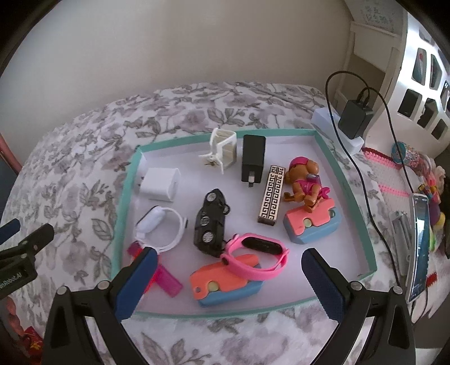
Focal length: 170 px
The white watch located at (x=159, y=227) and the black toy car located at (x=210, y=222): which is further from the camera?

white watch

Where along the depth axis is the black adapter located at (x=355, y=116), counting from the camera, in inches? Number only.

7.9

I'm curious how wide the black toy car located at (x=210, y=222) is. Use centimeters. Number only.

3.0

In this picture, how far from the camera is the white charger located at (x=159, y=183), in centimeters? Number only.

19.9

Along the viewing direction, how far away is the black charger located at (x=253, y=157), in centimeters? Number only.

19.8

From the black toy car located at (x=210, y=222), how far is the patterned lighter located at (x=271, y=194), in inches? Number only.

3.1

